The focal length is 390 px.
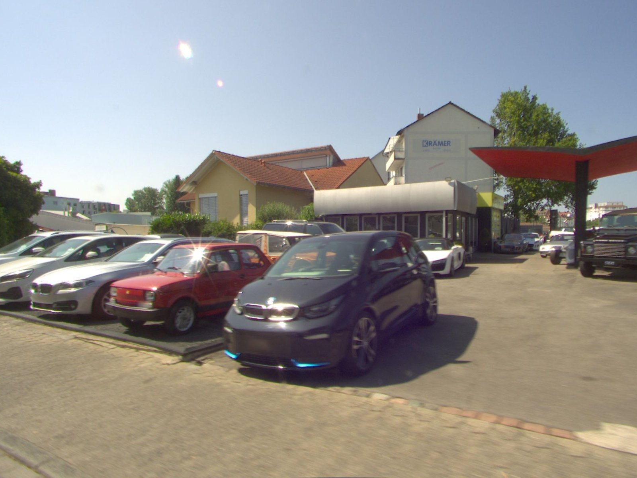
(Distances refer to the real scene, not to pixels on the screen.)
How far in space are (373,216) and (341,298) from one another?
52.5ft

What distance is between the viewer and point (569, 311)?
7265mm

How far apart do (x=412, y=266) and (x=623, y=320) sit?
3898mm

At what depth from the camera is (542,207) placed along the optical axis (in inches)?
1979

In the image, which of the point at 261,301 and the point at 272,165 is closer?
the point at 261,301

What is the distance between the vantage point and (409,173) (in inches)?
1721

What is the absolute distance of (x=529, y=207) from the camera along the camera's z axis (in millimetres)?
42023

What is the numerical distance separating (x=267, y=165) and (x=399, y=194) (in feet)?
46.5

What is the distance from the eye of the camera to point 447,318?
6961 millimetres

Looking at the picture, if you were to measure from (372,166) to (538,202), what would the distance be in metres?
23.4

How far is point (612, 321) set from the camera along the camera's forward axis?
6241mm

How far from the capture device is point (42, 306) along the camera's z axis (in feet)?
24.5

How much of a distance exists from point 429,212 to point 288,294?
49.1ft

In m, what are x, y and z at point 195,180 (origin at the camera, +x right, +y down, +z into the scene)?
(-8.71, -3.99, 28.47)

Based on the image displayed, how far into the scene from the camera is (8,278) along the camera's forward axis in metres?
8.69

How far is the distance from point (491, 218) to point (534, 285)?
1749 centimetres

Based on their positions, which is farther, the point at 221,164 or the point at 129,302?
the point at 221,164

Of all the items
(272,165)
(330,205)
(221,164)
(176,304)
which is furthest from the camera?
(272,165)

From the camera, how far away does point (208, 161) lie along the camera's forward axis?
88.8 feet

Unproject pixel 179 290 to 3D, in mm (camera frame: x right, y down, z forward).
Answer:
(-2040, 732, 5892)

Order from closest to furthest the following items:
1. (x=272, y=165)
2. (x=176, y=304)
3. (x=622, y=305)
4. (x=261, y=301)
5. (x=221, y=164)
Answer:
(x=261, y=301), (x=176, y=304), (x=622, y=305), (x=221, y=164), (x=272, y=165)

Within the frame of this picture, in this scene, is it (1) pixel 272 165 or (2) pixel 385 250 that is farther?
(1) pixel 272 165

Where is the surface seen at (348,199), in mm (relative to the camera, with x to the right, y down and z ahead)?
(1583, -1955, 20011)
